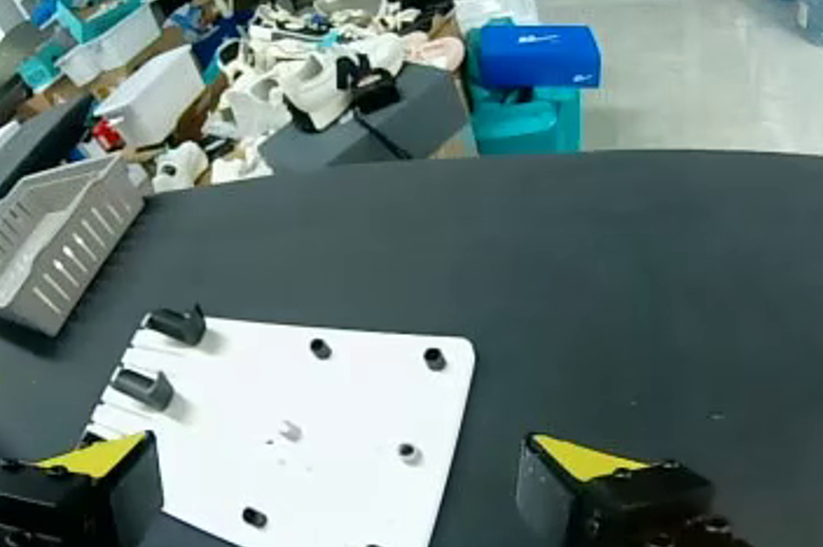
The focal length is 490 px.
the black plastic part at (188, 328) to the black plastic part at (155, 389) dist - 58 millimetres.
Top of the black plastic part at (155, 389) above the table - 39 millimetres.
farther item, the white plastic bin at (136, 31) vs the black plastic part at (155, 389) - The white plastic bin.
